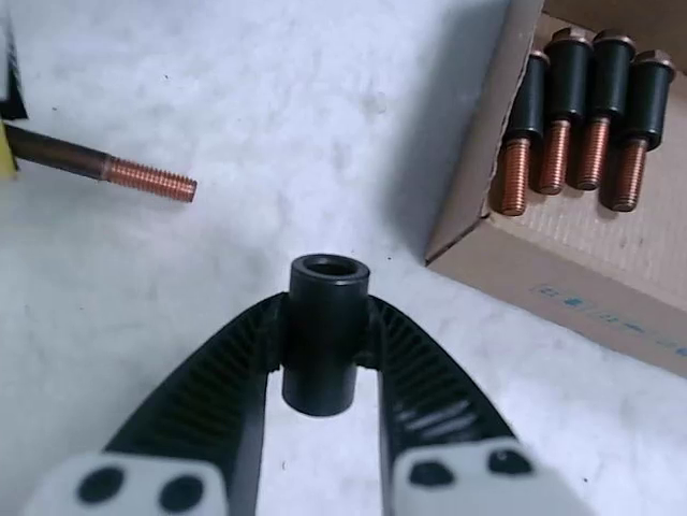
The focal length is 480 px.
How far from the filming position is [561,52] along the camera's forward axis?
20.1cm

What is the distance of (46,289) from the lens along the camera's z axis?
16.8 centimetres

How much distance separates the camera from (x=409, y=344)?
110mm

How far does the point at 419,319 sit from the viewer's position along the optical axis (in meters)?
0.182

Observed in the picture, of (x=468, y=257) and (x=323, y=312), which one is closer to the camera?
(x=323, y=312)

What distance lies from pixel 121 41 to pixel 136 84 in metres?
0.024

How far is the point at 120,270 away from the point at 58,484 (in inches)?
4.34

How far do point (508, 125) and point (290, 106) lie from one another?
0.091m

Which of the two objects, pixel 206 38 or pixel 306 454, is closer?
pixel 306 454

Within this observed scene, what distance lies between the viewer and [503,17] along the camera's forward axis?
242mm

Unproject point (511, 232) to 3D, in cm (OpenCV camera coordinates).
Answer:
(4.6, -0.7, 14.0)

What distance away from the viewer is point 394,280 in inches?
7.36

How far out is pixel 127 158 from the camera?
0.190 m

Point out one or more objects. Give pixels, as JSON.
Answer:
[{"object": "cardboard box", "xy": [537, 263]}]

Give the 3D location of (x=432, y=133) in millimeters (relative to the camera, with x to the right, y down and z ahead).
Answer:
(35, -55, 213)

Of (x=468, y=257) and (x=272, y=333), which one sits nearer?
(x=272, y=333)

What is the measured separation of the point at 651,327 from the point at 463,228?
2.72 inches

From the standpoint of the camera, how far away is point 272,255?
18.3cm
